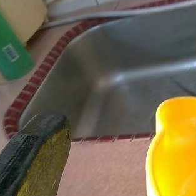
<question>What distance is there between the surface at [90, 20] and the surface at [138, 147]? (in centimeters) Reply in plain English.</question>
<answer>The straight-line distance between the surface at [90, 20] and the surface at [138, 147] is 37.5 centimeters.</answer>
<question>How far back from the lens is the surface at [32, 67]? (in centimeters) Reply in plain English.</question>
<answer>Relative to the camera, the surface at [32, 67] sits at a depth of 47.0 centimeters.</answer>
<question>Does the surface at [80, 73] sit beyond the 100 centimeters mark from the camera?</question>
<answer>No</answer>
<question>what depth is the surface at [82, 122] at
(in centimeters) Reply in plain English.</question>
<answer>The surface at [82, 122] appears at a camera distance of 50.7 centimeters.</answer>
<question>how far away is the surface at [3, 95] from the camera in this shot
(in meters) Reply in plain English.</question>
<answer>From where the picture was taken, the surface at [3, 95] is about 0.434 meters away.</answer>
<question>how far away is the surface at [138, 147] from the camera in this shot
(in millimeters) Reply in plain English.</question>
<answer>The camera is separated from the surface at [138, 147] by 237 millimeters.</answer>
